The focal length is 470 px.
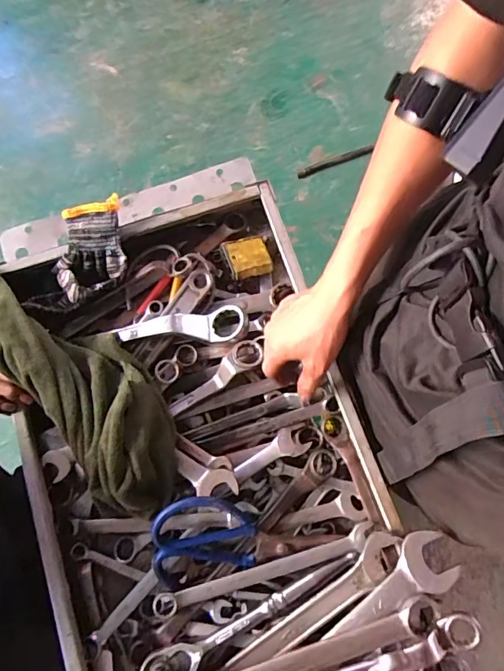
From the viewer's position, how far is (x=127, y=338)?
53.1 cm

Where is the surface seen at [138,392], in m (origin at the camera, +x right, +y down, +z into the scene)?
(-0.120, 0.060, 0.490)

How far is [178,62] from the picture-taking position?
5.341 ft

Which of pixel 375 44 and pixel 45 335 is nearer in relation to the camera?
pixel 45 335

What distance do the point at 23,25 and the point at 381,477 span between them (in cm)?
191.7

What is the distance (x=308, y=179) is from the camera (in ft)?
4.819

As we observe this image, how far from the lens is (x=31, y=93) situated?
156.0cm

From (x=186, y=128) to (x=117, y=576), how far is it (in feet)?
4.577

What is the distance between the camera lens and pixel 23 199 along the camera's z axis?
145.9 cm

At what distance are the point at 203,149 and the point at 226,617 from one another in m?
1.380

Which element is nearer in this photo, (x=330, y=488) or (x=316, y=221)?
(x=330, y=488)

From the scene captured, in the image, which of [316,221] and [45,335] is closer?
[45,335]

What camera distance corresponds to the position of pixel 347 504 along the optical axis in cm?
49.8

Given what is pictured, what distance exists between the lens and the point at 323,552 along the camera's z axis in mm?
476

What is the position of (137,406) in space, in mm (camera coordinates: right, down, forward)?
(-118, 73, 480)

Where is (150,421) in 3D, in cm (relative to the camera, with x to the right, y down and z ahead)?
(-10.2, 8.8, 47.2)

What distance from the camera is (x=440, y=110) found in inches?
12.97

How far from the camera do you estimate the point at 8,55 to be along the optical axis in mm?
1567

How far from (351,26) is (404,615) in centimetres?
187.9

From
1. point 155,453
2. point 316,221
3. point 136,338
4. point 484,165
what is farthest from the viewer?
point 316,221

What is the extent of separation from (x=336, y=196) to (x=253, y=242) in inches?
38.35

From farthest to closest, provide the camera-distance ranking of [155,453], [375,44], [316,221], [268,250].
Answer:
1. [375,44]
2. [316,221]
3. [268,250]
4. [155,453]

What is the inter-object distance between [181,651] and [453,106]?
52.4cm
